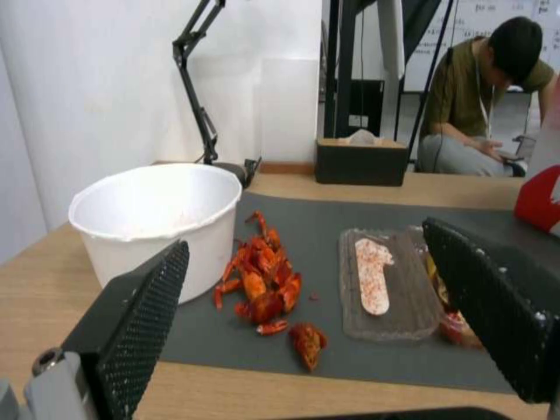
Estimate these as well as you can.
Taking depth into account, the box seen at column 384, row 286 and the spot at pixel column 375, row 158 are 38.6 centimetres apart.
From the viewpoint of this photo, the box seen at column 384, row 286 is 39.1 centimetres away.
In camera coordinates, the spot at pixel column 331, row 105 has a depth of 140.8 centimetres.
